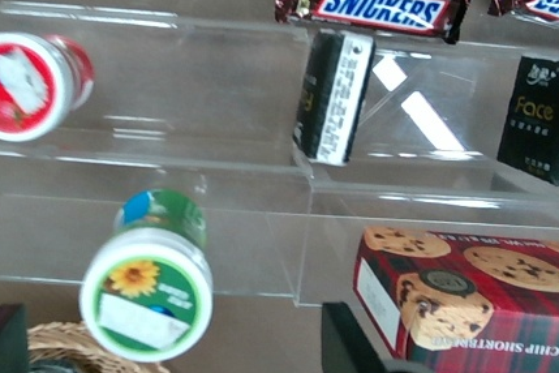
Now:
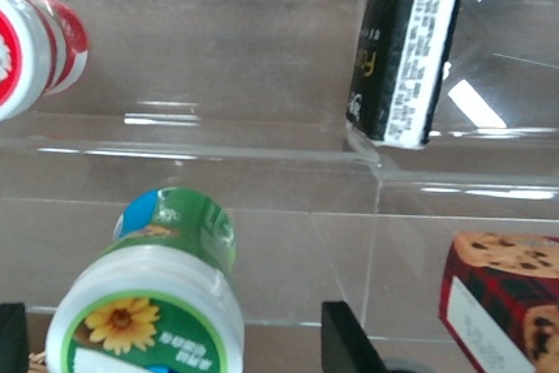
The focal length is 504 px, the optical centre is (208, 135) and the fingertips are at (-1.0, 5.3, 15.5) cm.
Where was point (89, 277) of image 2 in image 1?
[109, 247]
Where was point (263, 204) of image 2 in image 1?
[227, 203]
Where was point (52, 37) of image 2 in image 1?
[74, 74]
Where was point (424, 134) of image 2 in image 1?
[345, 155]
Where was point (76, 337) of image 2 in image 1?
[103, 286]
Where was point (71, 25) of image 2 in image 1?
[82, 60]
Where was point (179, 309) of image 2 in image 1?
[172, 269]
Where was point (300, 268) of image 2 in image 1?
[253, 251]
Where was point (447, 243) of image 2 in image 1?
[360, 234]
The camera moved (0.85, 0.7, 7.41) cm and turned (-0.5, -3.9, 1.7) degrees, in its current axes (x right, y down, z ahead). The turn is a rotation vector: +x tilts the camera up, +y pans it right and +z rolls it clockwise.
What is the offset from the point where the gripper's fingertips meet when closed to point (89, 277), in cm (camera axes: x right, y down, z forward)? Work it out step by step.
In image 1: (109, 247)
Lens distortion: small
With the camera's turn undone = (109, 247) rotated by (0.5, 3.9, -1.7) degrees = (148, 244)
Shift in x = 148 - 89 = 59 px
Pixels from centre = 148 - 208 = -60 px
Depth = (focal length * move right - pixels from centre * move ahead) / shift = (504 * 0.85 - (-60) * 7.41) / 59 = (428.4 - (-444.6)) / 59 = 873 / 59 = 14.8 cm
Right of the camera = (x - centre x) * depth / focal length = (89 - 208) * 14.8 / 504 = -3.5 cm
Down from the camera = (y - centre y) * depth / focal length = (277 - 135) * 14.8 / 504 = 4.2 cm
Offset = (right, down, depth) - fingertips = (-3.5, 4.2, 14.8) - (-1.0, 5.3, 15.5) = (-2.5, -1.1, -0.7) cm
Would closing now pinch that exact spot? maybe
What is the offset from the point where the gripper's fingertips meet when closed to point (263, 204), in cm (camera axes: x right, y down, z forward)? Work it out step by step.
In image 1: (227, 203)
Lens distortion: small
With the camera's turn undone = (227, 203) rotated by (0.5, 3.9, -1.7) degrees = (263, 198)
Shift in y = 198 - 204 = -6 px, too small to triangulate
Depth by eye: about 21.8 cm
Right of the camera = (x - centre x) * depth / focal length = (263 - 208) * 21.8 / 504 = 2.4 cm
Down from the camera = (y - centre y) * depth / focal length = (204 - 135) * 21.8 / 504 = 3.0 cm
Offset = (right, down, depth) - fingertips = (2.4, 3.0, 21.8) - (-1.0, 5.3, 15.5) = (3.4, -2.3, 6.3) cm
Would closing now pinch that exact spot? no
